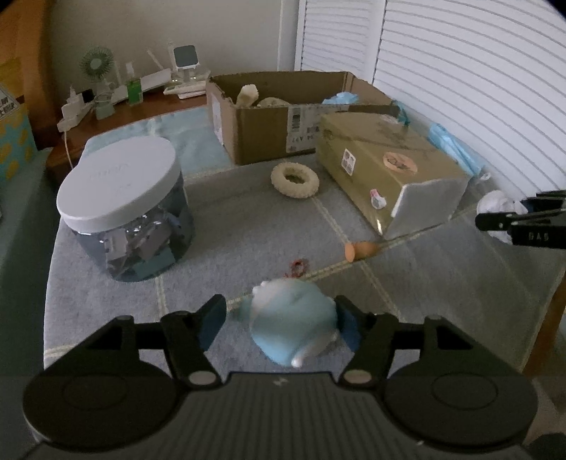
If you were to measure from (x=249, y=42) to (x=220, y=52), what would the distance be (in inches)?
4.40

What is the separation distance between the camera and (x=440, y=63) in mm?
319

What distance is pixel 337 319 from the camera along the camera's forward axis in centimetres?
12.4

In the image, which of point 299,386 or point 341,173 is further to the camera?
point 341,173

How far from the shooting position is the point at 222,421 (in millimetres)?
45

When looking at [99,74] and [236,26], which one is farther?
[236,26]

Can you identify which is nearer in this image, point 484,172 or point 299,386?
point 299,386

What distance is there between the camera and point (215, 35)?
0.681m

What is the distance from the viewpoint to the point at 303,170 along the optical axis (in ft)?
0.810

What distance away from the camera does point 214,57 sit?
74.2 cm

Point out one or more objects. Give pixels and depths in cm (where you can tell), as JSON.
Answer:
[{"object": "white-lidded jar", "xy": [120, 184], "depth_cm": 14.0}, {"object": "cream ring", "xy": [295, 178]}, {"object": "open cardboard box", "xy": [276, 134], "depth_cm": 25.7}, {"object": "gold tissue pack", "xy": [389, 166], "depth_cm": 17.7}]

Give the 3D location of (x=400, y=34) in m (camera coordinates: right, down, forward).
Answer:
(0.239, -0.402, 0.365)

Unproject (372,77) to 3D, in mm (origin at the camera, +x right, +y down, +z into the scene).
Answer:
(209, -358, 486)

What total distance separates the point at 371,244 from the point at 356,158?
0.243ft

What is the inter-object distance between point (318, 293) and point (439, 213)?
0.155 meters

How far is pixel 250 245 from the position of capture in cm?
20.1

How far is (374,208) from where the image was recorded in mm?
201

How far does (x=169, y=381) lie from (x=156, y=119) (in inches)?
16.53
